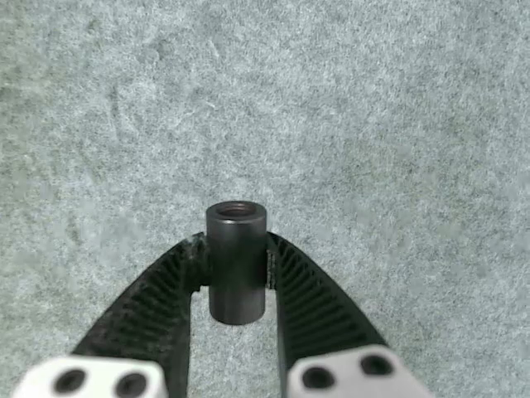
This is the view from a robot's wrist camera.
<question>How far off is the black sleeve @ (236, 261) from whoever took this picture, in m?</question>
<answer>0.124 metres</answer>
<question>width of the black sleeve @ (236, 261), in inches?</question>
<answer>0.7 inches</answer>
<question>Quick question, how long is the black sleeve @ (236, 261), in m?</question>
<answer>0.044 metres</answer>
